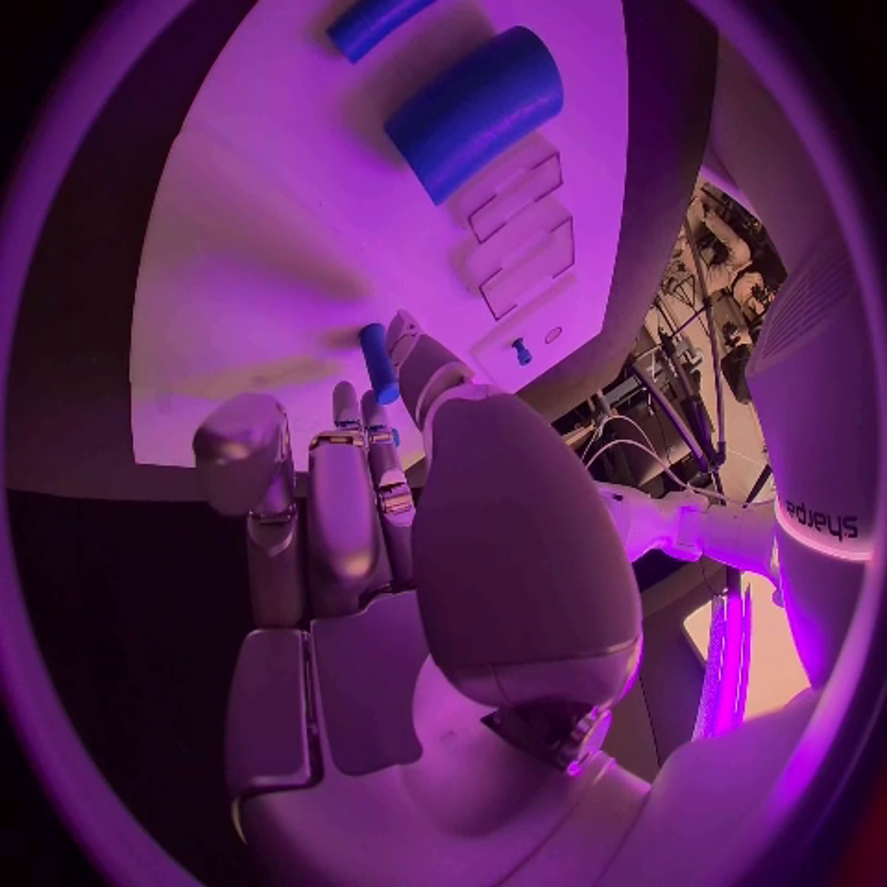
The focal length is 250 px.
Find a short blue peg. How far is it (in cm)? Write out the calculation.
Location: (377, 353)
Edge pixels: (369, 324), (388, 403)
Size in pixels = √((388 - 369)² + (403 - 324)²) = 81 px
True size ≈ 4.5 cm
Distance = focal length × true size / size in pixels = 250 × 4.5 / 81 = 13.9 cm
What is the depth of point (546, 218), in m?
0.111
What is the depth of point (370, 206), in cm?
9.3
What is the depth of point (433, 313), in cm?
16.9
